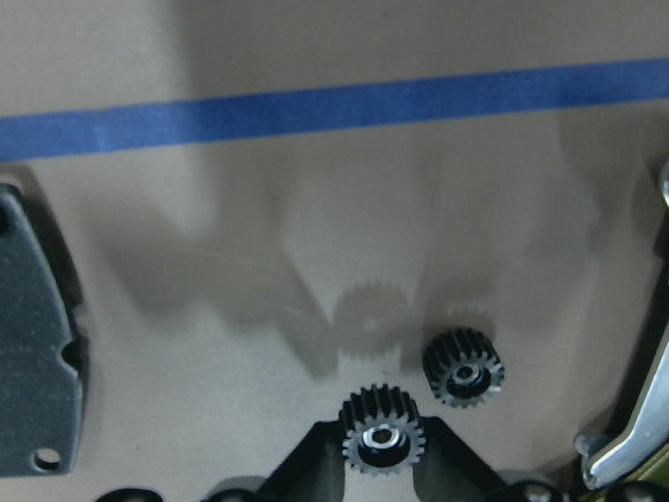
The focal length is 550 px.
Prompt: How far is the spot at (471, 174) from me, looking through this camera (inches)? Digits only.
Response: 5.4

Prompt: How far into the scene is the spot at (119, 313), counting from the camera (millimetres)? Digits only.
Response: 145

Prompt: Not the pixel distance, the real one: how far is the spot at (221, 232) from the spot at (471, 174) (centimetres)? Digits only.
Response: 6.4

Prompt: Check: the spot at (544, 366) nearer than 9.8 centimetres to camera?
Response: No.

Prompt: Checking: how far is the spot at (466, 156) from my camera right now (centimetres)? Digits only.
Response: 13.4

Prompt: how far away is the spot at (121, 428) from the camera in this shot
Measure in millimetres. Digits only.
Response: 165

